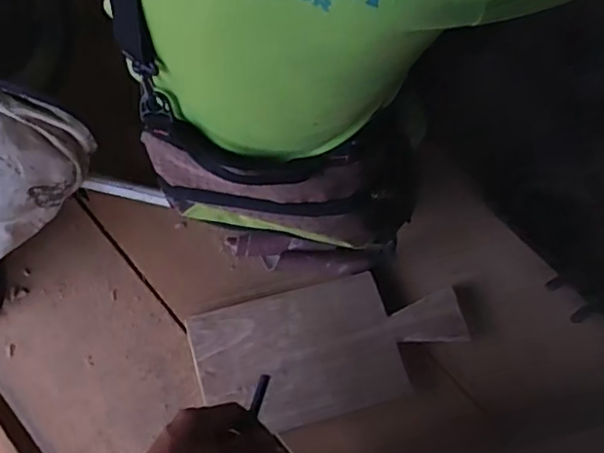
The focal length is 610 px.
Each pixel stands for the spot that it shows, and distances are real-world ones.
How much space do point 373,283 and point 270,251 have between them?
120 mm

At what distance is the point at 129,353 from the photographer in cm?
64.8

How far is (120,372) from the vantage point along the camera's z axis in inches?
25.16

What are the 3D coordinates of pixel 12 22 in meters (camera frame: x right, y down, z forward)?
(-0.341, -0.240, 0.681)

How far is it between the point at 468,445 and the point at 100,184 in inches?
19.59

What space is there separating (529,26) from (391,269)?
477mm

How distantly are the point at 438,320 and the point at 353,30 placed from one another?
0.413 m

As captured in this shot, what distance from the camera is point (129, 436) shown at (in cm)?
61.9

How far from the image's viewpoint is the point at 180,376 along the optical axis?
2.108 feet

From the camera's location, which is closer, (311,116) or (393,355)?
(311,116)

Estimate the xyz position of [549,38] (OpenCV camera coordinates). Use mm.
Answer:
(351, -270, 917)

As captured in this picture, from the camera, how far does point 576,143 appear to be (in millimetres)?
939

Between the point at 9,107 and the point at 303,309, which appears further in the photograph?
the point at 303,309

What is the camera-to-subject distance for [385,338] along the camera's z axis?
0.682 m

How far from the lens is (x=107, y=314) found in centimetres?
65.7

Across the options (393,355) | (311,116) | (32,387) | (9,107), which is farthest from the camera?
(393,355)

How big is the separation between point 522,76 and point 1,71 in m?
0.730

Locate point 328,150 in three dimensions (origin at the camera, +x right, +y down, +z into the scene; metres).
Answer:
(0.021, -0.063, 0.512)

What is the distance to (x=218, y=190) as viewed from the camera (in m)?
0.562

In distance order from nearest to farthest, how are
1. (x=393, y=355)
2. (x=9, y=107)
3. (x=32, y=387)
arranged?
1. (x=9, y=107)
2. (x=32, y=387)
3. (x=393, y=355)

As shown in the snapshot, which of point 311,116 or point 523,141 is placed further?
point 523,141

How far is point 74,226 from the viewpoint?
0.687 meters

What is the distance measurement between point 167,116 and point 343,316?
0.978ft
